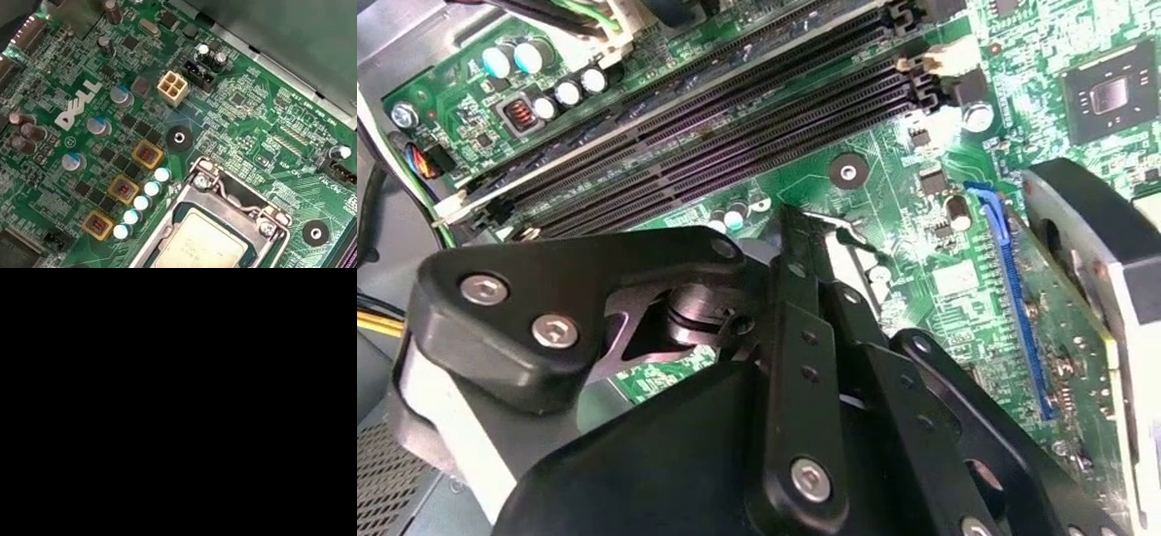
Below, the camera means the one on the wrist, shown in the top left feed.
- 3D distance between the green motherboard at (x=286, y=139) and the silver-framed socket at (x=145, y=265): 8.6 cm.
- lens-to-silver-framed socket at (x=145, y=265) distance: 16.6 cm.
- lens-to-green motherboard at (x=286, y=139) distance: 17.7 cm.
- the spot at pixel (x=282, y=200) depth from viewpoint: 17.2 cm.
